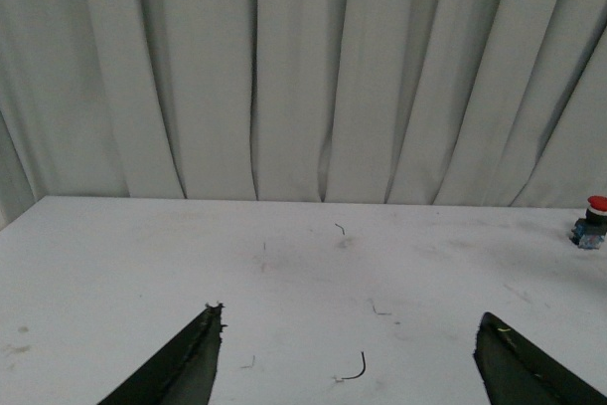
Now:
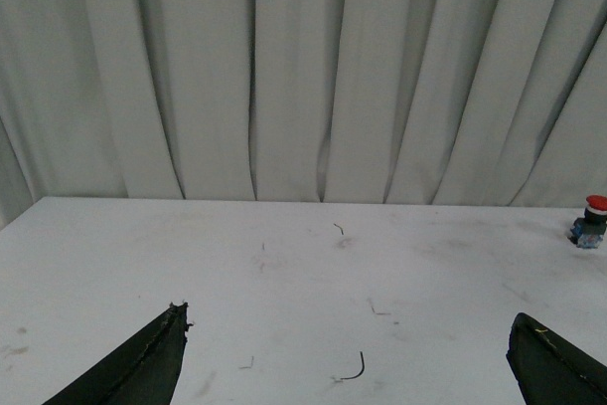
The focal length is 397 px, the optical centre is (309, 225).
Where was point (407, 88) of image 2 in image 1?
[409, 88]
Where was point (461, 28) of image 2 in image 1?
[463, 29]
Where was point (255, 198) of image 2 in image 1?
[257, 198]
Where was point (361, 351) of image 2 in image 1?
[362, 351]
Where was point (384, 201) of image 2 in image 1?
[386, 201]
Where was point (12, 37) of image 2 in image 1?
[15, 36]
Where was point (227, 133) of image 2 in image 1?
[228, 133]
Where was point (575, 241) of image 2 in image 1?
[577, 241]
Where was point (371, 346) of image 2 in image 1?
[372, 346]
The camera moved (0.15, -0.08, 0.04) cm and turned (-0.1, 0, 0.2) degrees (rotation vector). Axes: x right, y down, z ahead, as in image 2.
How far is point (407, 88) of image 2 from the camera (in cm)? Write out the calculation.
Same point in image 1: (409, 88)
Lens distortion: small
With the camera's turn undone = (409, 88) rotated by (0.1, 0, -0.2) degrees = (409, 87)
Parallax in x = 409 - 407 = 2 px, too small to triangulate
Estimated depth ≈ 57.4 cm
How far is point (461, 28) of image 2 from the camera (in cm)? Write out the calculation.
Same point in image 1: (463, 29)
Lens distortion: small
With the camera's turn undone = (463, 29) rotated by (0.1, 0, -0.2) degrees = (462, 28)
Parallax in x = 462 - 461 = 1 px, too small to triangulate
Estimated depth ≈ 52.8 cm
